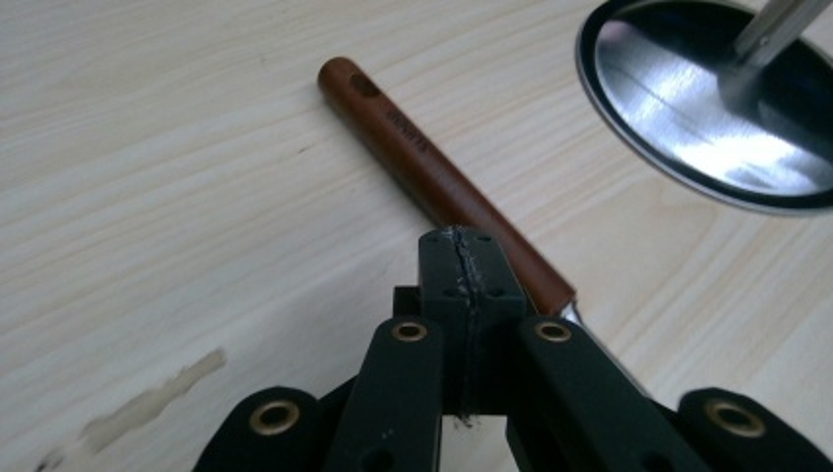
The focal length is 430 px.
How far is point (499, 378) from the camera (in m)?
0.080
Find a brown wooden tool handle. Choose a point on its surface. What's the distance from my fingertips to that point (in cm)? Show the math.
Where the fingertips would meet: at (453, 264), depth ≈ 11.4 cm
Brown wooden tool handle: at (435, 181), depth ≈ 14.7 cm
Ahead = object depth − fingertip depth = 14.7 − 11.4 = 3.3 cm
Right of the fingertips ≈ -0.3 cm
Down from the fingertips ≈ -2.6 cm
Distance = √(ahead² + right² + down²) = √(3.3² + (-0.3)² + (-2.6)²) = 4.2 cm
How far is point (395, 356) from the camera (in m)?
0.065
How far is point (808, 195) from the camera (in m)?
0.177
